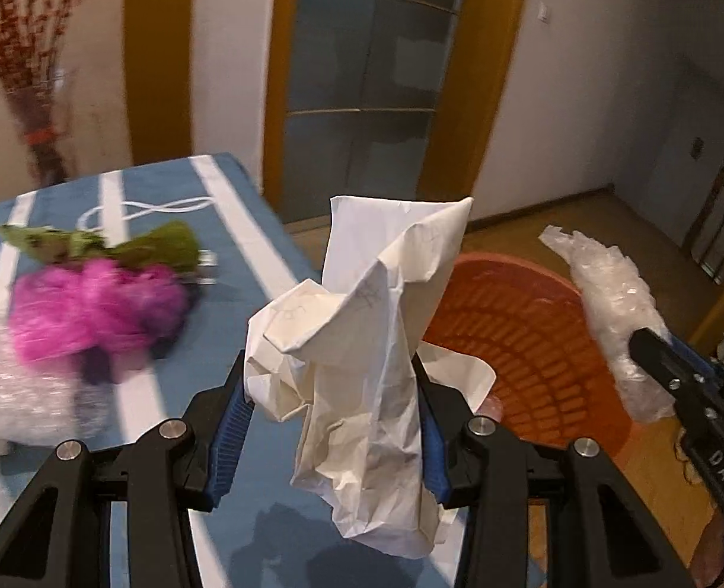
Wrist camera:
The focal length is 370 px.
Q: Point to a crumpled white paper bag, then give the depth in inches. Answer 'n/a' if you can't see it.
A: 366,355, 3 inches
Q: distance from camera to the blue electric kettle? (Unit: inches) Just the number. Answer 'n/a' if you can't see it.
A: n/a
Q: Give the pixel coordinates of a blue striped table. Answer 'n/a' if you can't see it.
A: 160,410
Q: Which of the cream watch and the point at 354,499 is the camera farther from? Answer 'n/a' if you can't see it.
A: n/a
